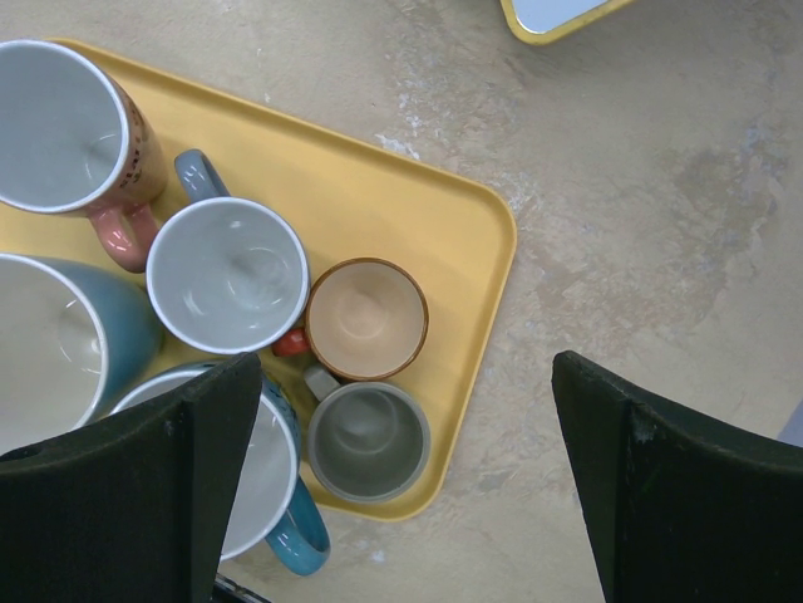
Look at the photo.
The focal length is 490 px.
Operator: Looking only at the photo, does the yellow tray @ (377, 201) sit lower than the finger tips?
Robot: no
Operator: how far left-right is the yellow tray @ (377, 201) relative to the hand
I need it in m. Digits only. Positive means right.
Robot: -0.019
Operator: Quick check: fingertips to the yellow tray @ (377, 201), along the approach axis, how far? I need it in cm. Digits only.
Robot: 16.4
